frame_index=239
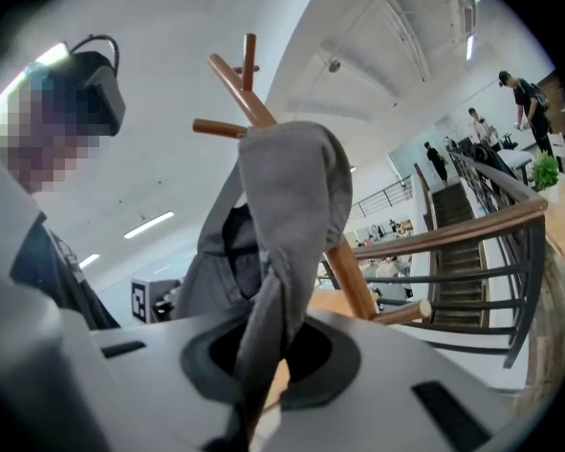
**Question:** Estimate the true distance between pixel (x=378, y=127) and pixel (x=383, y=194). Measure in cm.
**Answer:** approximately 272 centimetres

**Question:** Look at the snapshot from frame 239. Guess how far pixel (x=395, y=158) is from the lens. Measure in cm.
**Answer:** approximately 485 centimetres

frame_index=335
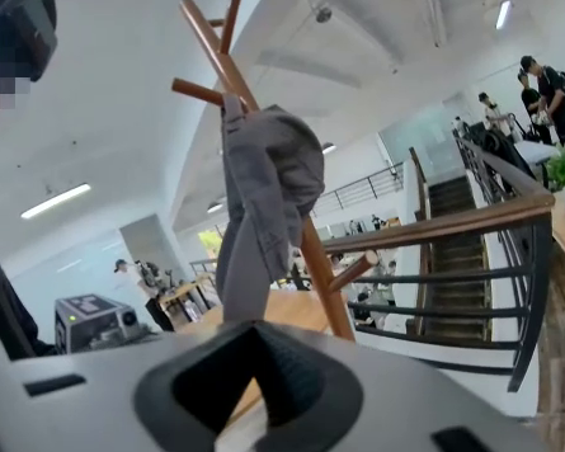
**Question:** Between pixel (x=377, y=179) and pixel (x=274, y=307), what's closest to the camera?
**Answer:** pixel (x=274, y=307)

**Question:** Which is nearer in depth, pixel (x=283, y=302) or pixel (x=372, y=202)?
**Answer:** pixel (x=283, y=302)

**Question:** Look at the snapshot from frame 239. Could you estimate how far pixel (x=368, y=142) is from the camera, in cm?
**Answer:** approximately 490 centimetres

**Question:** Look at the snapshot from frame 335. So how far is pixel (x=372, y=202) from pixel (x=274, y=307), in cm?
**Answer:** approximately 638 centimetres

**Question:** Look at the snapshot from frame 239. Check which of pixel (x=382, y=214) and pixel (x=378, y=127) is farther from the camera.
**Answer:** pixel (x=382, y=214)

